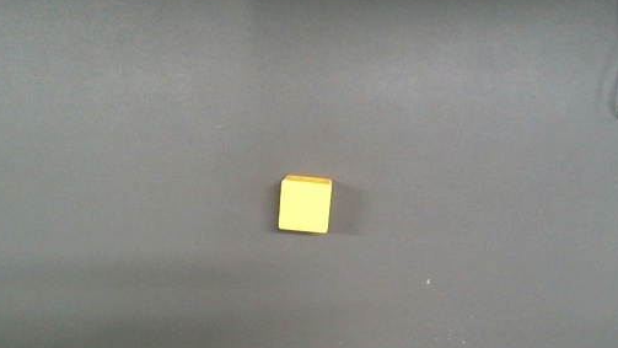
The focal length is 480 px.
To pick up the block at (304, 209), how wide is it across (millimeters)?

About 49 millimeters, judging by the image.

